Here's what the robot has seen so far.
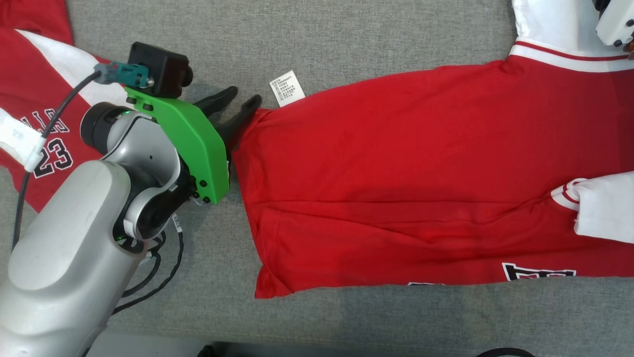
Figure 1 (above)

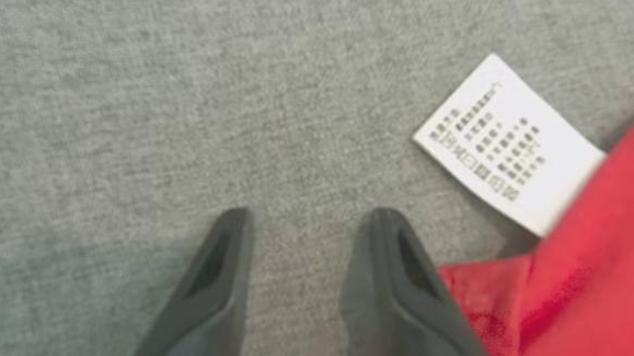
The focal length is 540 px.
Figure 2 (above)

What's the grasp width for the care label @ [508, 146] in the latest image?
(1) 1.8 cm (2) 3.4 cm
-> 2
